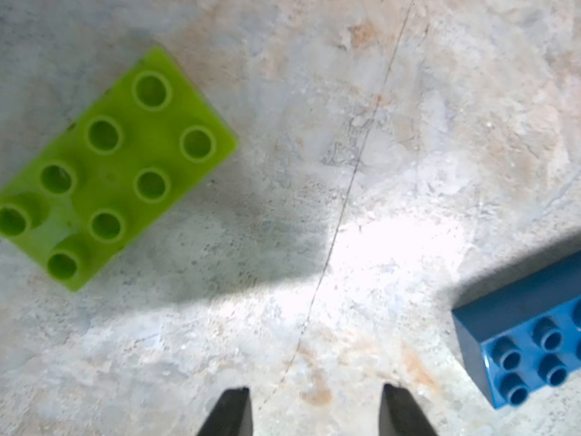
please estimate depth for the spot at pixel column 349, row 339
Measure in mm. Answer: 141
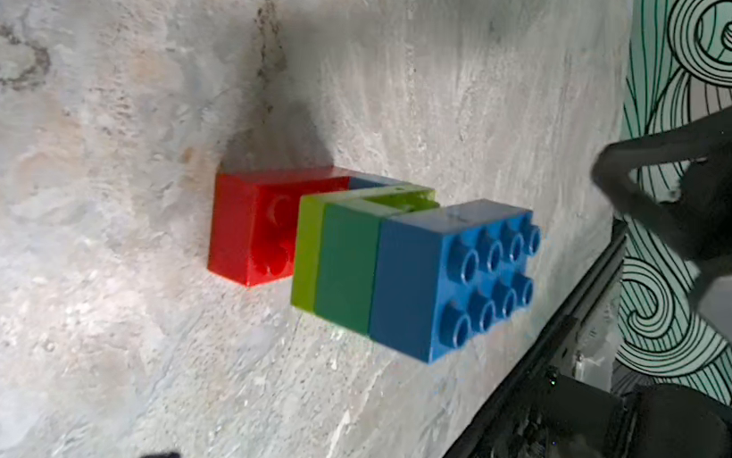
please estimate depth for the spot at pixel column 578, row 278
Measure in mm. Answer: 585
